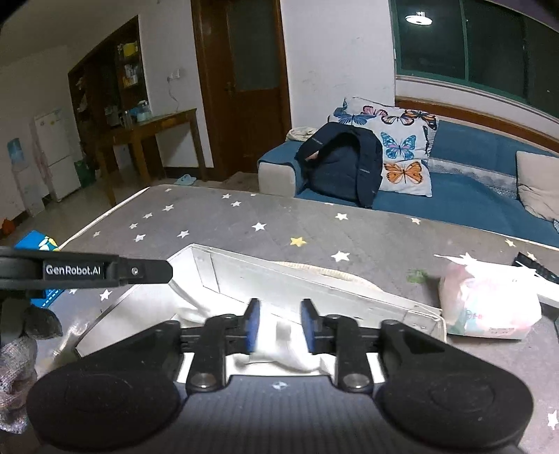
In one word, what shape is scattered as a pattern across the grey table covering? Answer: Stars
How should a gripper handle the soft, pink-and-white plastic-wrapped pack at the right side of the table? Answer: Grip it gently so the soft wrapping isn't crushed or torn.
Looking at this photo, is the white cloth at <283, 353> or point <104, 91> farther from where the picture was taken? Answer in a sentence. Answer: Measured from the camera, the farther of the white cloth at <283, 353> and point <104, 91> is point <104, 91>.
What's the distance from my viewpoint to point <434, 190>, in m? Answer in a sentence. Answer: From where the picture was taken, point <434, 190> is about 1.2m away.
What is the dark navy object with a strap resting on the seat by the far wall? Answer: It is a bag that looks like a backpack.
Taking depth into account, what's the distance between point <394, 152> and point <155, 159>, in m? Tell me briefly. Answer: The estimated distance from point <155, 159> to point <394, 152> is 2.6m.
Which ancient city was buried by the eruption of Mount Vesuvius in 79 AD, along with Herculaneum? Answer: The city was Pompeii.
